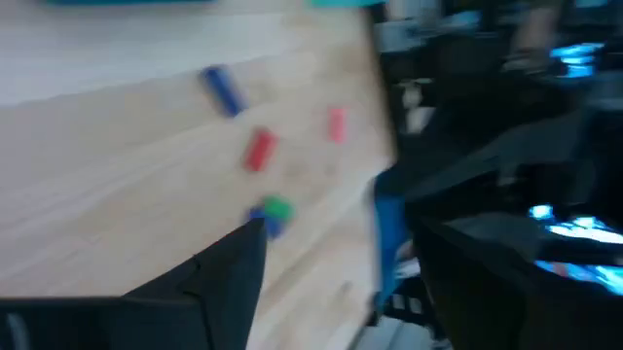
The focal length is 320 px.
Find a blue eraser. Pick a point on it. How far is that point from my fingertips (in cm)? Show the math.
Where the fingertips would meet: pixel (343, 232), depth ≈ 11.0 cm
Blue eraser: pixel (221, 86), depth ≈ 30.2 cm
Ahead = object depth - fingertip depth = 30.2 - 11.0 = 19.2 cm
Right of the fingertips ≈ -9.9 cm
Down from the fingertips ≈ -10.8 cm
Distance = √(ahead² + right² + down²) = √(19.2² + (-9.9)² + (-10.8)²) = 24.2 cm
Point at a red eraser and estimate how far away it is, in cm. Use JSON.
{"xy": [265, 140], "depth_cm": 34.7}
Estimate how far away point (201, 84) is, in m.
0.290
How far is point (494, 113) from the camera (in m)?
0.133
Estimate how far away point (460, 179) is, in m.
0.124
